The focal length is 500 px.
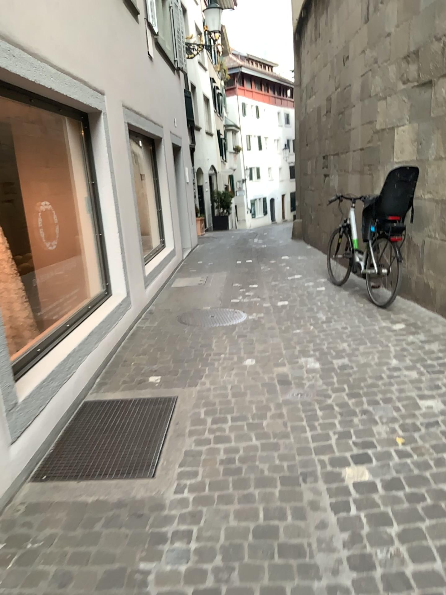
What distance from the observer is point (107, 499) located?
235 centimetres

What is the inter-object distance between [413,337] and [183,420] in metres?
2.07

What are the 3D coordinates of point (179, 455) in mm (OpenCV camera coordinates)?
(-240, 851, 2666)

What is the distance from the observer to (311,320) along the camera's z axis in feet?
15.7

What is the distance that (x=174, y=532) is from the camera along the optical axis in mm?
2098

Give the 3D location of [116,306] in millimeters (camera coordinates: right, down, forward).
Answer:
(-993, 102, 4609)

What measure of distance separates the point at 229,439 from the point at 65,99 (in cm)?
264

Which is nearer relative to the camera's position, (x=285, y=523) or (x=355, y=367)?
(x=285, y=523)

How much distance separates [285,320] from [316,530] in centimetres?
294

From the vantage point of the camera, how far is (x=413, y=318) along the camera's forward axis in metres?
4.48

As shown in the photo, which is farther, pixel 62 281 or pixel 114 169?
pixel 114 169

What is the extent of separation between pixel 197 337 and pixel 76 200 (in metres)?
1.60

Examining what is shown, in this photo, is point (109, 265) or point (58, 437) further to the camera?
point (109, 265)

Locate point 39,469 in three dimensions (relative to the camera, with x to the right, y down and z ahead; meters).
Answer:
(-0.97, 0.91, 2.62)

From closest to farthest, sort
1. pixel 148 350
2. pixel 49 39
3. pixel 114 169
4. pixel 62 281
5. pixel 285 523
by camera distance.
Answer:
pixel 285 523 → pixel 49 39 → pixel 62 281 → pixel 148 350 → pixel 114 169

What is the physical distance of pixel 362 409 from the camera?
2.96 metres

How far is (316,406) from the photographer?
3061 millimetres

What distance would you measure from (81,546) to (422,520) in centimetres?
140

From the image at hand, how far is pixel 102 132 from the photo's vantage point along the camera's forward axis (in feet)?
14.8

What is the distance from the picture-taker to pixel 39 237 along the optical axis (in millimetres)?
3441

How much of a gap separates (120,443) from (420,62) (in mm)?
4178

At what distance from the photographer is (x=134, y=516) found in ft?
7.29

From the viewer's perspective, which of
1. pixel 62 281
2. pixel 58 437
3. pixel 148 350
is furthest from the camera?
pixel 148 350
